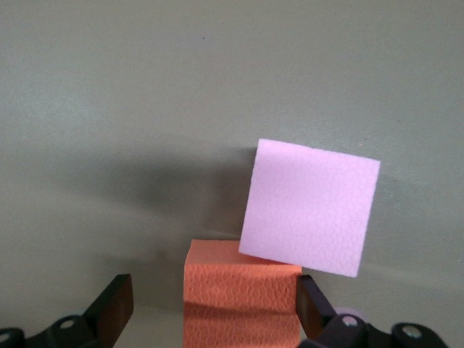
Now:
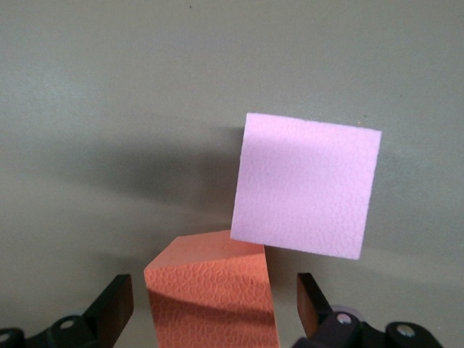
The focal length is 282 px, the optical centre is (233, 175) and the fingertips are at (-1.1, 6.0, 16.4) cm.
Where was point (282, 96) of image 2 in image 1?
[288, 119]
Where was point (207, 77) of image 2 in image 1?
[219, 102]
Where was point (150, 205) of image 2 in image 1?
[157, 214]
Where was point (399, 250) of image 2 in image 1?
[399, 265]
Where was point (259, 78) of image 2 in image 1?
[267, 103]
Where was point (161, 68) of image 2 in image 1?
[175, 93]
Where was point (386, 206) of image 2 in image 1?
[386, 223]
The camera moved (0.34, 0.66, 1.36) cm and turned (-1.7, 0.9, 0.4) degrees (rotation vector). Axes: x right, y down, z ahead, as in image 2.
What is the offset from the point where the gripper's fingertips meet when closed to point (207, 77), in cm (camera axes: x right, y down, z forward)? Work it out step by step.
Same point in image 1: (219, 102)
Lens distortion: small
Without the rotation = (219, 102) rotated by (1.7, -0.9, -0.4) degrees = (214, 93)
Shift in y = 93 - 77 = 16 px
Pixels from centre = 93 - 175 = -82 px
Depth = (focal length · move down - pixels from centre · move ahead) / shift = (282 · 0.66 - (-82) · 1.36) / 16 = (186.12 - (-111.52)) / 16 = 297.64 / 16 = 18.6 cm
Right of the camera = (x - centre x) · depth / focal length = (207 - 233) · 18.6 / 282 = -1.7 cm
Down from the camera = (y - centre y) · depth / focal length = (77 - 175) · 18.6 / 282 = -6.5 cm
From the fingertips = (right, down, depth) - fingertips = (-1.7, -6.5, 18.6) - (-1.1, 6.0, 16.4) = (-0.6, -12.5, 2.2) cm
Between the fingers? no
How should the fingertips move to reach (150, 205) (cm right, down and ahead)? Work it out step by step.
Same point in image 1: (157, 214)
Lens distortion: small
Without the rotation = (157, 214) rotated by (1.7, -0.9, -0.4) degrees = (153, 206)
Shift in x = 153 - 150 = 3 px, too small to triangulate
Depth by eye ≈ 19.4 cm
Right of the camera = (x - centre x) · depth / focal length = (150 - 233) · 19.4 / 282 = -5.7 cm
Down from the camera = (y - centre y) · depth / focal length = (205 - 175) · 19.4 / 282 = 2.1 cm
From the fingertips = (right, down, depth) - fingertips = (-5.7, 2.1, 19.4) - (-1.1, 6.0, 16.4) = (-4.6, -3.9, 3.0) cm
Between the fingers? no
